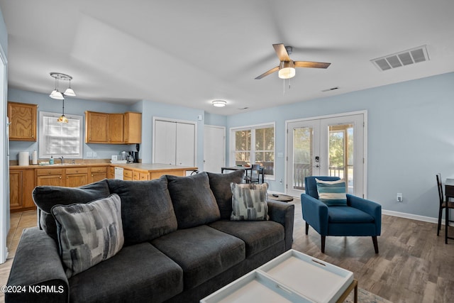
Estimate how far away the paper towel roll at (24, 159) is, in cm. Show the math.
Edge pixels: (23, 151), (23, 166)
True span ≈ 31.9 cm
Span in the image = 166 - 151 = 15 px
Focal length ≈ 210 px
Depth = focal length × true span / span in the image = 210 × 31.9 / 15 = 446.6 cm
